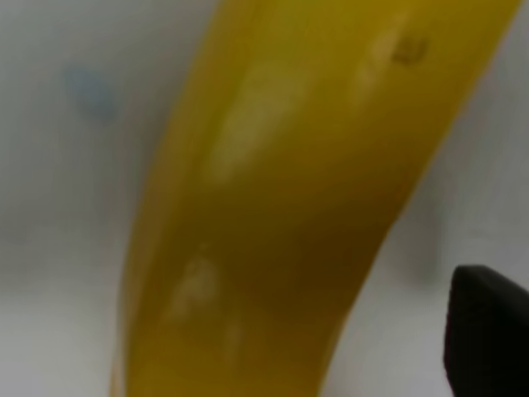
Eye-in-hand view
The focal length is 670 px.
**I want to know how far the banana at 307,143 is from the camera.**
It's roughly 4.0 in from the lens.

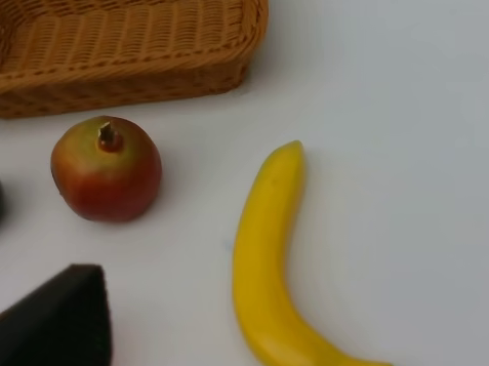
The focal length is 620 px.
**I want to know how far the banana at 263,265 is from the camera.**
It's roughly 15.5 in from the lens.

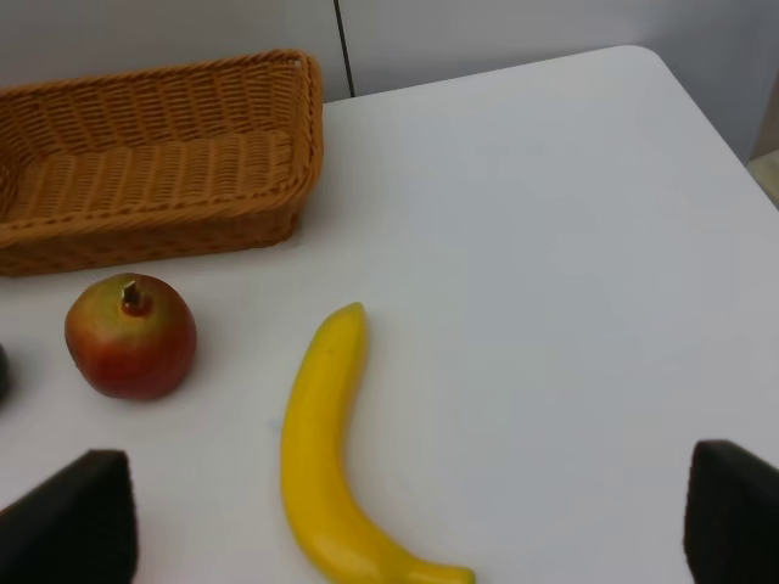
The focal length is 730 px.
**I want to know how far the red fruit at 129,337 is from the camera.**
It's roughly 16.2 in from the lens.

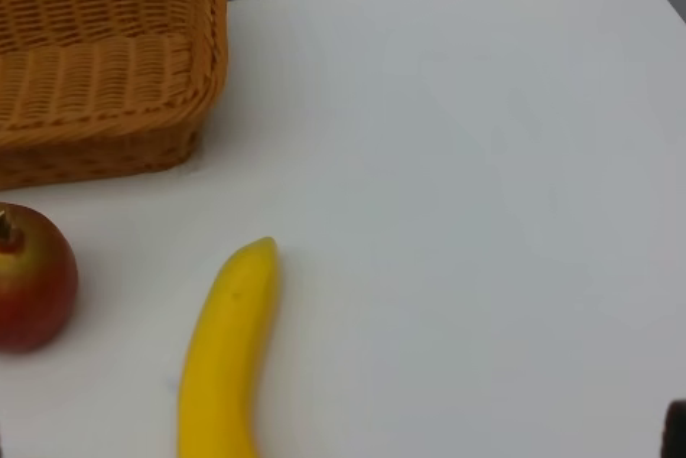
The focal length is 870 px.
**I want to know how far the red fruit at 0,281 is from the camera.**
It's roughly 16.2 in from the lens.

